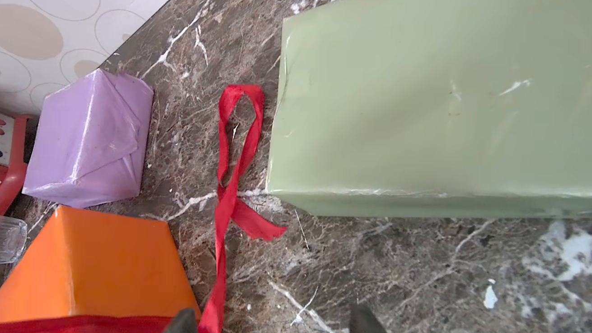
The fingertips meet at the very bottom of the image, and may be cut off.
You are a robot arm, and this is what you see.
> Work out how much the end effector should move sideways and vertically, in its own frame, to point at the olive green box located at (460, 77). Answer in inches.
3.7 inches right, 2.0 inches up.
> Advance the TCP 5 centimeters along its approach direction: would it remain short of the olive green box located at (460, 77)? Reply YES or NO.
YES.
